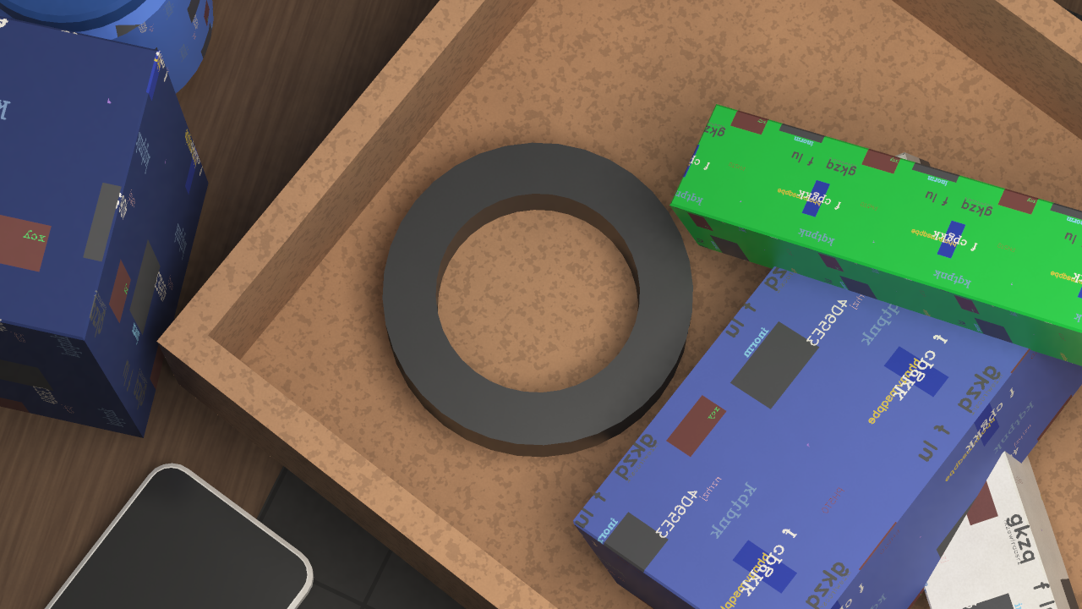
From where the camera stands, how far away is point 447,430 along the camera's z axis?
127.9cm

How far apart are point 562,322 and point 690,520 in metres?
0.121

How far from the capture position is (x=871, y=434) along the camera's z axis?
119.5cm

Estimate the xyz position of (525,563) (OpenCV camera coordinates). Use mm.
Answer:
(-6, 96, 1267)

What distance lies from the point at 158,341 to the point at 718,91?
0.803 ft

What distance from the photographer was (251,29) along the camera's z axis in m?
1.318

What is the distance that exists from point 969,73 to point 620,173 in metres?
0.145

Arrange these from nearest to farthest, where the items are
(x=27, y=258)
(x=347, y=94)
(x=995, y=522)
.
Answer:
(x=27, y=258)
(x=995, y=522)
(x=347, y=94)

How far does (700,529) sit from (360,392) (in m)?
0.157

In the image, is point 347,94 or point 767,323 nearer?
point 767,323

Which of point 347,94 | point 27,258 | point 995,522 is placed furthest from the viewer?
point 347,94

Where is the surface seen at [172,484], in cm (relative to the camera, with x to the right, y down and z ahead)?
(-13.7, 6.7, 126.7)

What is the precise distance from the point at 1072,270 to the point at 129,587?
1.202 ft

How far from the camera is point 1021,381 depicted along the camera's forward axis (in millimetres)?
1201

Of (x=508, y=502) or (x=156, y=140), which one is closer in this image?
(x=156, y=140)

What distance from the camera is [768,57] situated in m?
1.312

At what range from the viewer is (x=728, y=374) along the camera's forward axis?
4.004 feet

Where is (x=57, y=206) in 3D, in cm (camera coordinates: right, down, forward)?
(-16.0, -3.2, 112.5)

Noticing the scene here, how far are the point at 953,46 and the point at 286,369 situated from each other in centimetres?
28.5

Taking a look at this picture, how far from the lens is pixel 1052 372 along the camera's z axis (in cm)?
121.9

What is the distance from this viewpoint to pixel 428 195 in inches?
50.18

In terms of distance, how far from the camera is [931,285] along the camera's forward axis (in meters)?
1.174

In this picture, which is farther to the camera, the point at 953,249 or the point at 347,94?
the point at 347,94
